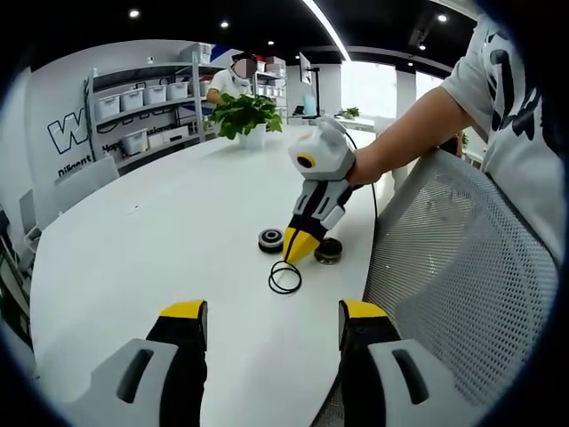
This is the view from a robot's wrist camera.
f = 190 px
Query: is the wheels at 271,239 further away than 620 mm from cam
Result: Nope.
